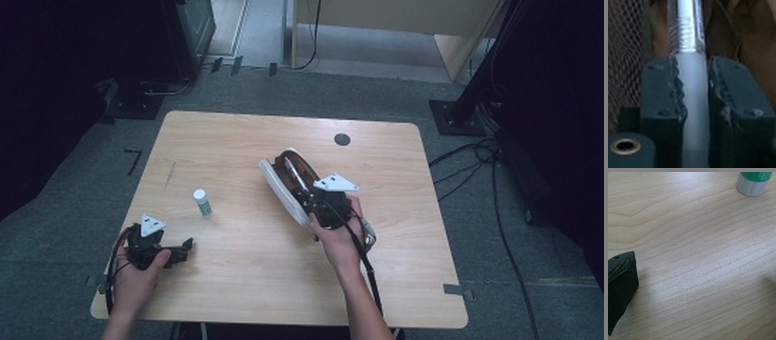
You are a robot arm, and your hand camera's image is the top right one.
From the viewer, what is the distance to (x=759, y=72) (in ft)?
0.518

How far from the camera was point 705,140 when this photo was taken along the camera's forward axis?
9.3cm

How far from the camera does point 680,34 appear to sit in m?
0.112

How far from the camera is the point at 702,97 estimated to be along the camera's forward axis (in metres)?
0.097

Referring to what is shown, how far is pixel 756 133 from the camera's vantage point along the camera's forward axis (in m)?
0.078

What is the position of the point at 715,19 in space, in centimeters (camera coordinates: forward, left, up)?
(20.3, -1.3, 3.5)

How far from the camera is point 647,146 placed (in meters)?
0.071

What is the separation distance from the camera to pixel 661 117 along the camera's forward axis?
0.252 feet

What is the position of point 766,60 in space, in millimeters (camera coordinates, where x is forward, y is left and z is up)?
(155, -30, 10)

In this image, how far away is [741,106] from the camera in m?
0.080

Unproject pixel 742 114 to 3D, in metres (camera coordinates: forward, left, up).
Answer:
(0.078, -0.010, -0.006)

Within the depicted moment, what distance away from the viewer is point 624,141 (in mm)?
72
